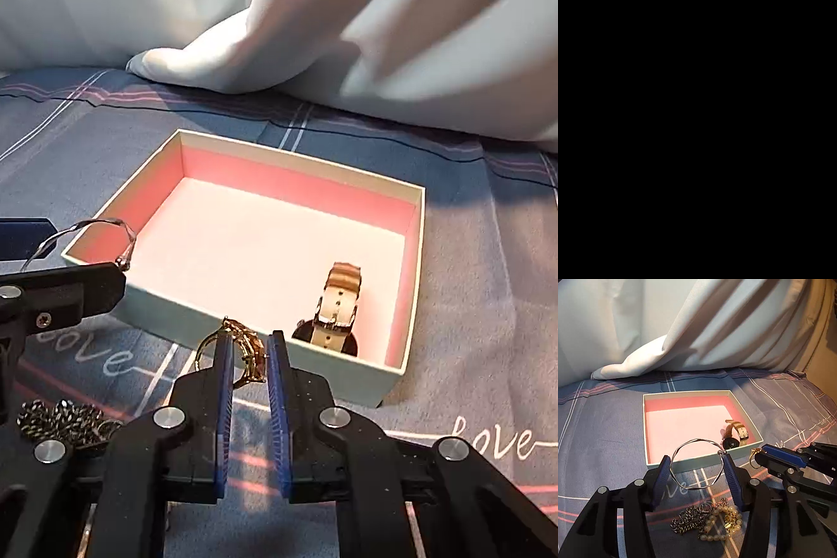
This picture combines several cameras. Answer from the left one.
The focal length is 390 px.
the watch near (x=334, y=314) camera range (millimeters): 189
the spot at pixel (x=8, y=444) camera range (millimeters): 167
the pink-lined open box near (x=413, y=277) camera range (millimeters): 222
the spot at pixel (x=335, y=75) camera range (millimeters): 335
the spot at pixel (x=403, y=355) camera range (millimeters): 183
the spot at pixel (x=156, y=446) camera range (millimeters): 71
